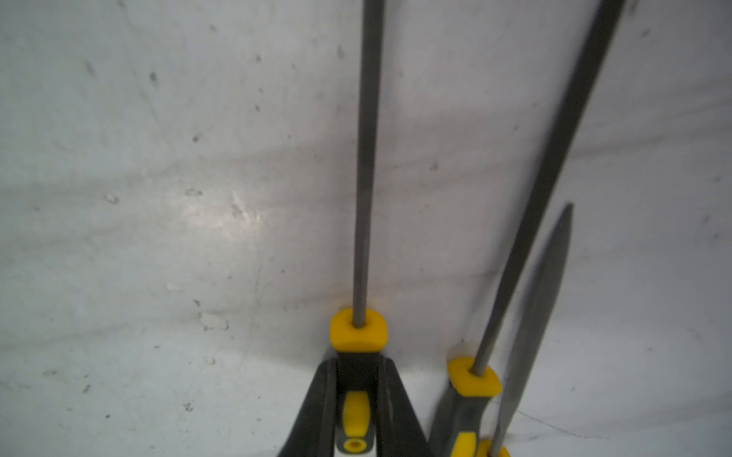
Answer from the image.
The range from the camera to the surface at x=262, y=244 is 2.9 in.
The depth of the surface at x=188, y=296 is 3.1 in.
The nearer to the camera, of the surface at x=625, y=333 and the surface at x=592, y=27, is the surface at x=592, y=27.
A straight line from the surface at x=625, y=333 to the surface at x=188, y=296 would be 6.2 in long.
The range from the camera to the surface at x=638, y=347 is 4.0 in.
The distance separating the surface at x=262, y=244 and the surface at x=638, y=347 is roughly 5.8 in.
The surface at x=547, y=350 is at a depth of 3.9 in.
